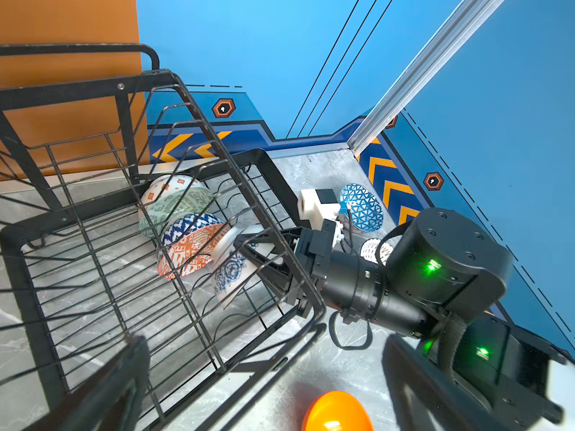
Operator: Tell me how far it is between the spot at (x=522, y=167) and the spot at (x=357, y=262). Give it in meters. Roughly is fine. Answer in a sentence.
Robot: The actual distance between the spot at (x=522, y=167) and the spot at (x=357, y=262) is close to 0.48 meters.
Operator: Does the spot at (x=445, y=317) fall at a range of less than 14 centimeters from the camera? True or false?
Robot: false
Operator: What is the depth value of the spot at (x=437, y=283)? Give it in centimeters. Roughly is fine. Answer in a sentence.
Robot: The spot at (x=437, y=283) sits 19 centimeters from the camera.
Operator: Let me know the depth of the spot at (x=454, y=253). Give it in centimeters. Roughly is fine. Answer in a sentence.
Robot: The spot at (x=454, y=253) is at a depth of 18 centimeters.
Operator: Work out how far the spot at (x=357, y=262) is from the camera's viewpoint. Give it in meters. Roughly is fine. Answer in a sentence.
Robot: Measured from the camera, the spot at (x=357, y=262) is 0.25 meters away.
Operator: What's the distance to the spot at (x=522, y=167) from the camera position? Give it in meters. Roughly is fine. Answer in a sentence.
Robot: The z-distance from the camera to the spot at (x=522, y=167) is 0.51 meters.
